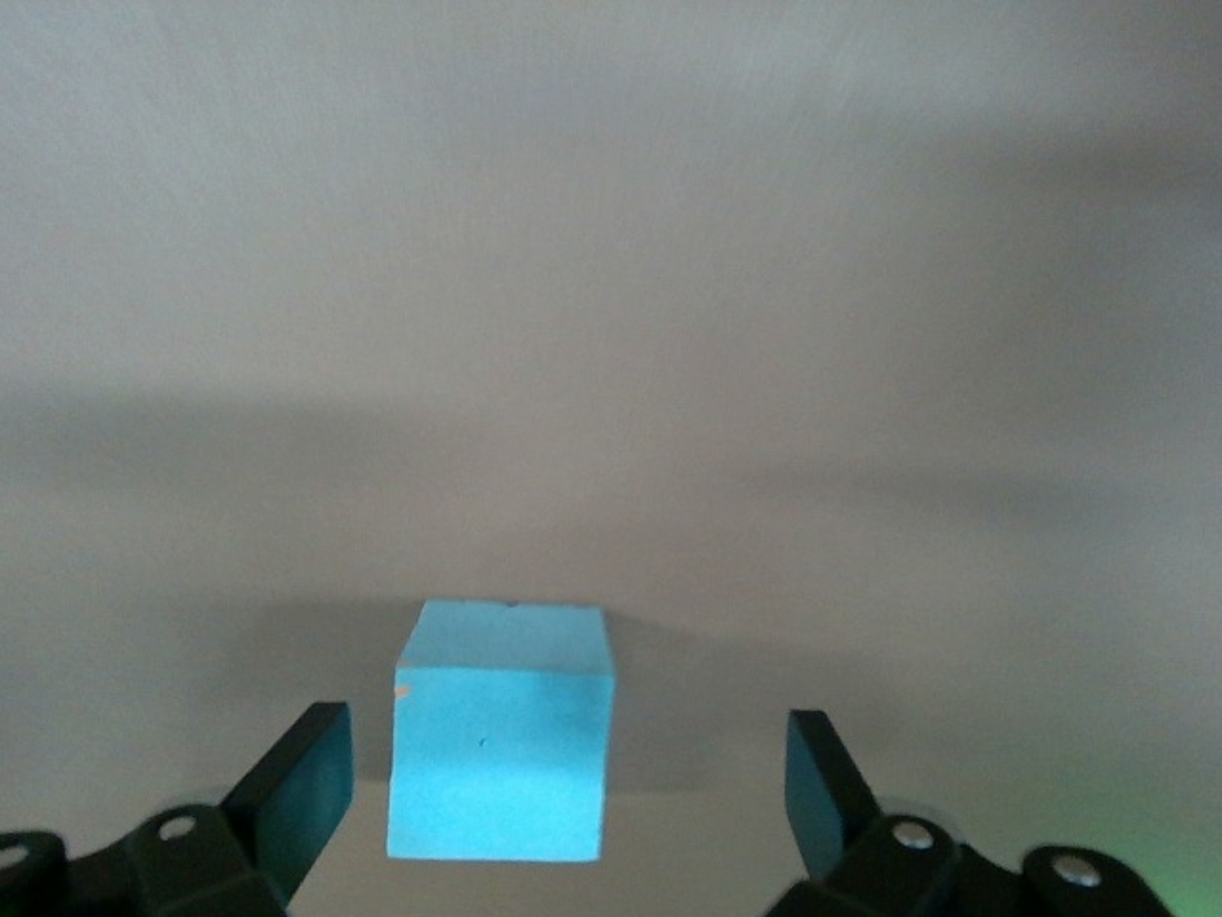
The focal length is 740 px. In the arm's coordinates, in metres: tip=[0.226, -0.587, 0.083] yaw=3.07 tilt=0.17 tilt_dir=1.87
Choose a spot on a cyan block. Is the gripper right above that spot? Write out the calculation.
Cyan block: pixel (505, 736)
Where the gripper would land: (569, 581)
Error right in the image ~ -0.019 m
Error up in the image ~ -0.021 m
Image right, in the arm's axes = (cos(yaw), sin(yaw)) = (cos(3.07), sin(3.07)) = (-0.997, 0.072)
Image up, in the arm's axes = (-sin(yaw), cos(yaw)) = (-0.072, -0.997)
Move = error right * image right + error up * image up = -0.019 * (-0.997, 0.072) + (-0.021) * (-0.072, -0.997) = (0.020, 0.020) m
Goal = tip + move = (0.226, -0.587) + (0.020, 0.020) = (0.246, -0.567) m
Distance to move = sqrt(0.020**2 + 0.020**2) = 0.028 m
Lined up (within 0.02 m)? 0.028 >= 0.02, so no
